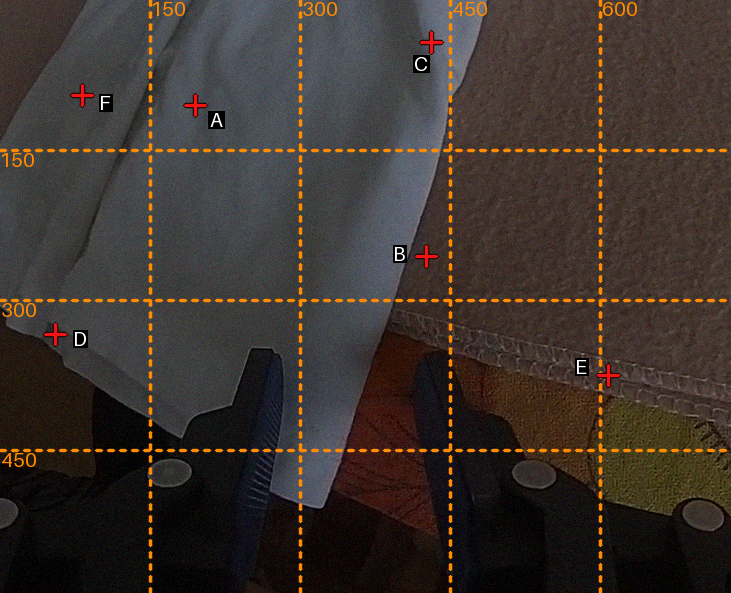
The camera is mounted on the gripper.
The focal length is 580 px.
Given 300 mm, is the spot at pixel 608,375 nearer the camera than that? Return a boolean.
true
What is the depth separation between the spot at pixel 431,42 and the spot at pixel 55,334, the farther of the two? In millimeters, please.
40 mm
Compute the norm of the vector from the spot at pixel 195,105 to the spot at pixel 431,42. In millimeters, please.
84 mm
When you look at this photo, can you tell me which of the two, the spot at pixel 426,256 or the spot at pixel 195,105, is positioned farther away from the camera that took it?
the spot at pixel 195,105
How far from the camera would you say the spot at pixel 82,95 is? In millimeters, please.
222 mm
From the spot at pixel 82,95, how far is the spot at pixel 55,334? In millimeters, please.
110 mm
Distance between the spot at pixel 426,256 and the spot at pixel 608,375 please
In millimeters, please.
53 mm
